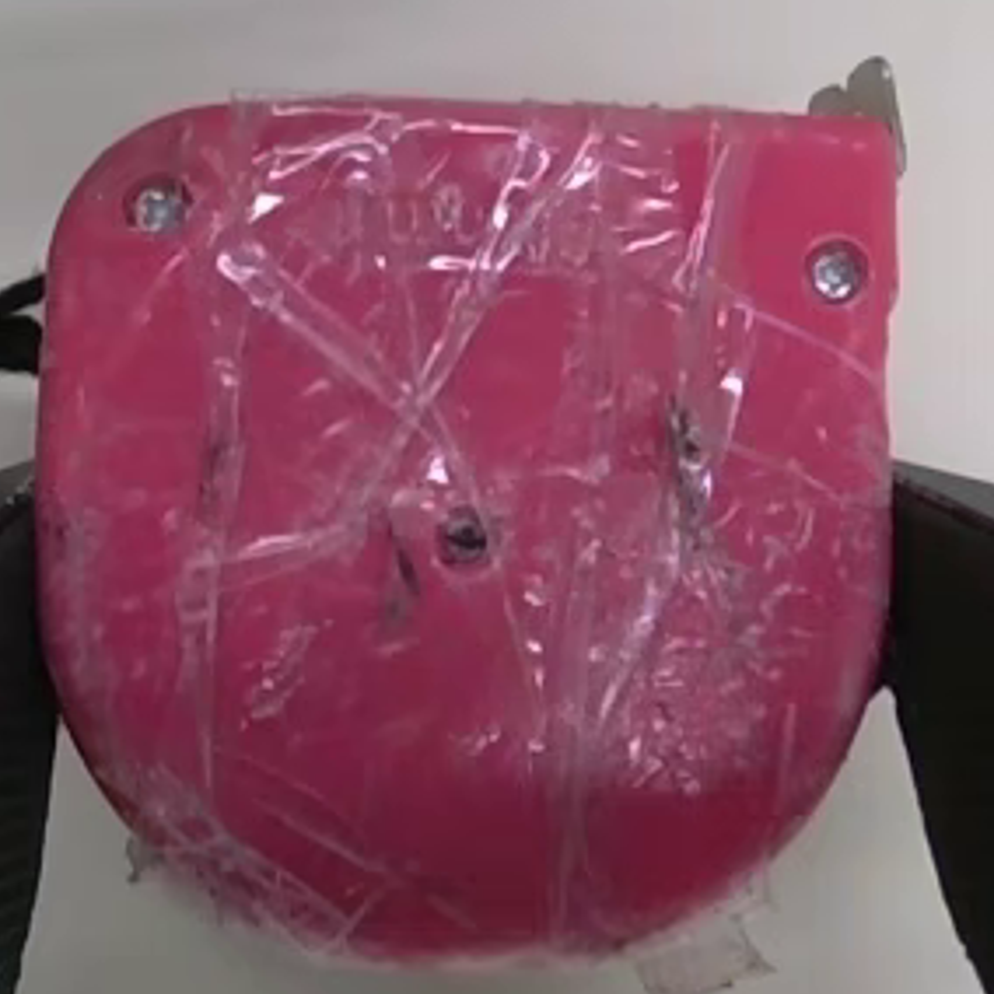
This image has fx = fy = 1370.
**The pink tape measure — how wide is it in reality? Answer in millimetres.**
approx. 54 millimetres

